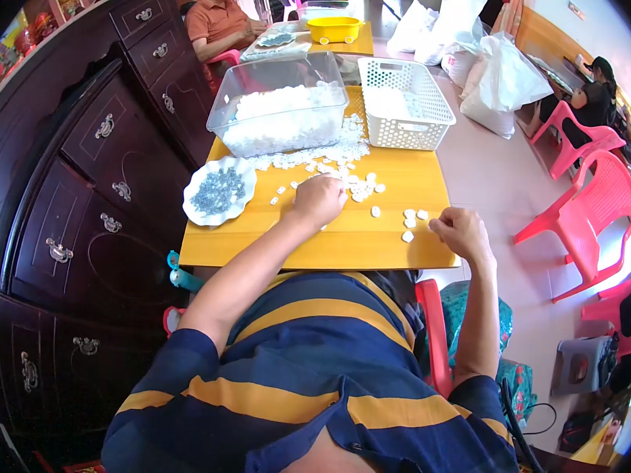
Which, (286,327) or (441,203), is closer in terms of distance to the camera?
(286,327)

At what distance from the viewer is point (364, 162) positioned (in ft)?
1.741

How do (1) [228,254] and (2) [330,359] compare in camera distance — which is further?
(1) [228,254]

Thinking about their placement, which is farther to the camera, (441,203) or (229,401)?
(441,203)

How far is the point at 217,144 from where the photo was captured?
0.608 m

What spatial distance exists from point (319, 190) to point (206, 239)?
269 millimetres

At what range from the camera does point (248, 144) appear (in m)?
0.509

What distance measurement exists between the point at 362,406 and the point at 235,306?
0.227 meters

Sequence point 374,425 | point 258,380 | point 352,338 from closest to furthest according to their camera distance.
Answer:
point 374,425, point 258,380, point 352,338

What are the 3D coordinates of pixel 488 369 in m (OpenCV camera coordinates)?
(0.279, 0.215, 0.275)

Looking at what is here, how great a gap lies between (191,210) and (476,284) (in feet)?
1.907

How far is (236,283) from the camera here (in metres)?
0.334

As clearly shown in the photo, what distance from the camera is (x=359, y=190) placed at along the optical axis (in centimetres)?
50.2

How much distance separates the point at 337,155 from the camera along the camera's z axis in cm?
54.5

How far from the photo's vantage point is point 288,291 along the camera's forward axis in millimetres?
428

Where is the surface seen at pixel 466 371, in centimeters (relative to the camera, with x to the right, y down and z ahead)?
(24.8, 22.2, 29.8)

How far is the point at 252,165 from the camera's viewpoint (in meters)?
0.555

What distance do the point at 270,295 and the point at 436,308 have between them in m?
0.306

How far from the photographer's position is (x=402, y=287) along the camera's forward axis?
48.9cm

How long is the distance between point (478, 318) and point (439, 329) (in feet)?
0.303

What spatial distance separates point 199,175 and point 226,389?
50.7 centimetres

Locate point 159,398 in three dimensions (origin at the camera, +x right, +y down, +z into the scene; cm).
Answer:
(-15.4, 15.9, 16.1)

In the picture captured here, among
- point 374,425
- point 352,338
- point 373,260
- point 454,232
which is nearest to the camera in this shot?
point 374,425
